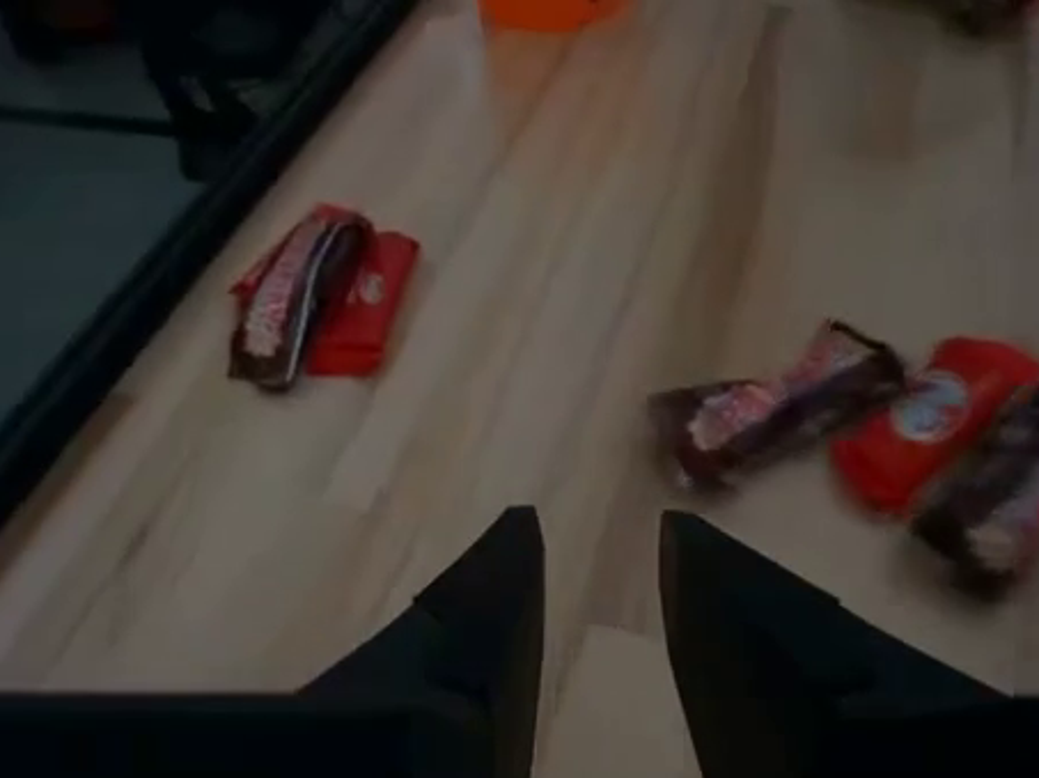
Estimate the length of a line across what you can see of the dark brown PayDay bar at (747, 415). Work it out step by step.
Real size ≈ 9.3 cm
Opposite edges: (665, 451), (895, 353)
Apparent size = sqrt((895 - 665)^2 + (451 - 353)^2) = 250 px
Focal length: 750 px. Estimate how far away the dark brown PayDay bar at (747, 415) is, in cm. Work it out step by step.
Depth = focal length * real size / apparent size = 750 * 9.3 / 250 = 27.9 cm
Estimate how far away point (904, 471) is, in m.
0.263
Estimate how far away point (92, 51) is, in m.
2.371
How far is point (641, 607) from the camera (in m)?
0.257
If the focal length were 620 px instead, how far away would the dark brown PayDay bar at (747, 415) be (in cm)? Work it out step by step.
Depth = focal length * real size / apparent size = 620 * 9.3 / 250 = 23.1 cm
